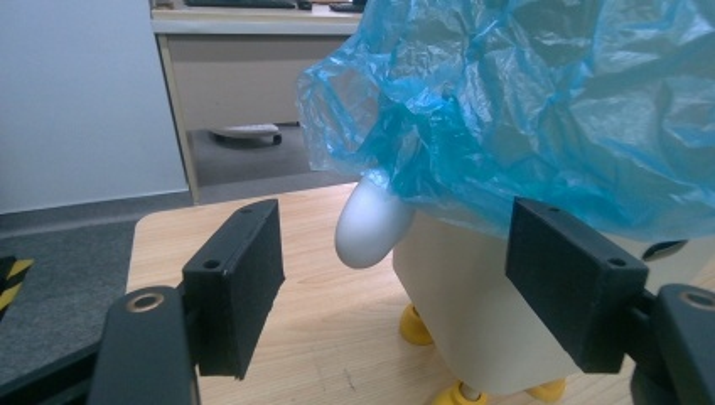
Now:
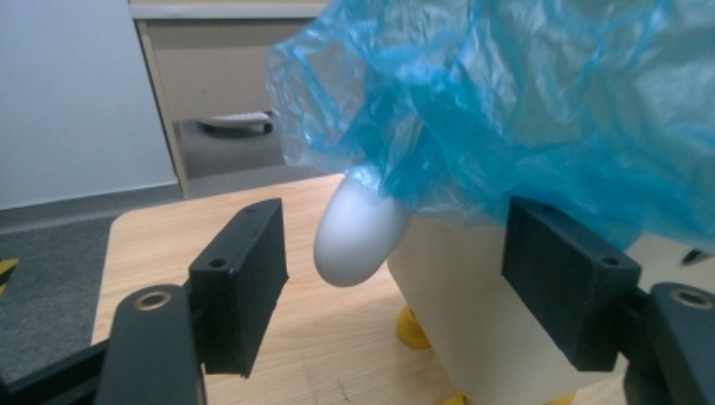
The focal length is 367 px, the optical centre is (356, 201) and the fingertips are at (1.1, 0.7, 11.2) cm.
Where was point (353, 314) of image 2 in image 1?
[359, 312]
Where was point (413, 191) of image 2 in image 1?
[415, 192]
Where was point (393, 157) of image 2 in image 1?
[400, 163]
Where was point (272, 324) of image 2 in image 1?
[284, 319]
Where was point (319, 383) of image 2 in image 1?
[328, 373]
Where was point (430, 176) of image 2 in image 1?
[428, 178]
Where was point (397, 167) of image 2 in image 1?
[402, 172]
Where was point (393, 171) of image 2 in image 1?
[399, 174]
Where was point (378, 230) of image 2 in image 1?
[388, 221]
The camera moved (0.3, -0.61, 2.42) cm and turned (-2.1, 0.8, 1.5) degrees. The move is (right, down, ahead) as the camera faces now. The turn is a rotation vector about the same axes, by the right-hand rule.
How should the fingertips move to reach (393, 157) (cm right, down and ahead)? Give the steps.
Same point in image 1: (400, 163)
Lens distortion: small
With the camera's turn undone = (400, 163) rotated by (2.1, -0.8, -1.5) degrees = (394, 148)
Disparity in y = 148 − 157 = -9 px, too small to triangulate
Depth ≈ 10.7 cm
Right of the camera = (x − centre x) × depth / focal length = (393 − 356) × 10.7 / 367 = 1.1 cm
Down from the camera = (y − centre y) × depth / focal length = (157 − 201) × 10.7 / 367 = -1.3 cm
Offset = (right, down, depth) − fingertips = (1.1, -1.3, 10.7) − (1.1, 0.7, 11.2) = (0.0, -2.0, -0.5) cm
Between the fingers? no
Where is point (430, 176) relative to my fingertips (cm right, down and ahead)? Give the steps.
Same point in image 1: (428, 178)
Lens distortion: small
With the camera's turn undone = (428, 178) rotated by (2.1, -0.8, -1.5) degrees = (422, 163)
Disparity in y = 163 − 176 = -13 px
Pixels from centre = 163 − 201 = -38 px
Depth = (focal length × move down − pixels from centre × move ahead) / disparity = (367 × (-0.61) − (-38) × 2.42) / (-13) = (-223.87 − (-91.96)) / (-13) = -131.91 / (-13) = 10.1 cm
Right of the camera = (x − centre x) × depth / focal length = (430 − 356) × 10.1 / 367 = 2.0 cm
Down from the camera = (y − centre y) × depth / focal length = (176 − 201) × 10.1 / 367 = -0.7 cm
Offset = (right, down, depth) − fingertips = (2.0, -0.7, 10.1) − (1.1, 0.7, 11.2) = (0.9, -1.4, -1.1) cm
Between the fingers? maybe
